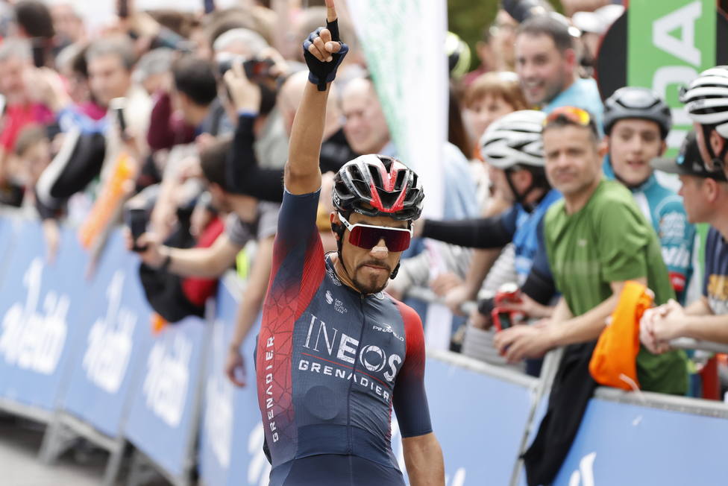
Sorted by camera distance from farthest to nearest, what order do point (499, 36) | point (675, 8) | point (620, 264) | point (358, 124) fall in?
point (499, 36) → point (358, 124) → point (675, 8) → point (620, 264)

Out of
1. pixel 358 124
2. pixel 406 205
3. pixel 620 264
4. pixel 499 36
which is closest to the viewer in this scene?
pixel 406 205

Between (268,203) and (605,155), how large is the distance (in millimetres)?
2993

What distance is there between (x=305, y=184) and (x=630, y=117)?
404 centimetres

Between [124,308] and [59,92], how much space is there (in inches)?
276

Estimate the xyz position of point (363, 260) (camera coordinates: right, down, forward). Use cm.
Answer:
(0, 6, 793)

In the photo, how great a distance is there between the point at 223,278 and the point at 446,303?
409cm

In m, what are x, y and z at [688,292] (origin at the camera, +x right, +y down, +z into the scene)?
(1.56, 0.24, 11.52)

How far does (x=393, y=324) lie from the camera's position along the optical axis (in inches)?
329

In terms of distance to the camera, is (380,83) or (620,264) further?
(380,83)

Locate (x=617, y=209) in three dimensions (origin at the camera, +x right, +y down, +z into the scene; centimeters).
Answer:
(110, -14, 1048)

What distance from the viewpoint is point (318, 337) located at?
807 centimetres

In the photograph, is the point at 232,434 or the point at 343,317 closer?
the point at 343,317

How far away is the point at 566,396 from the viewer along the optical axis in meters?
10.1

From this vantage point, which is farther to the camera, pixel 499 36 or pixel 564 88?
pixel 499 36

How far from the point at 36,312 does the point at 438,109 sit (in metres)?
9.97

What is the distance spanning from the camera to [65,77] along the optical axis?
2912cm

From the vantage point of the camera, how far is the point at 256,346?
832cm

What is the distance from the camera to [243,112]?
44.7ft

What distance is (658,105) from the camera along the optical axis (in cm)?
1136

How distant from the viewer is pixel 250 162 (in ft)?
45.2

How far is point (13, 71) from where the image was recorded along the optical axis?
27.1 meters

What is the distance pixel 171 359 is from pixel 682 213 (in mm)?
7288
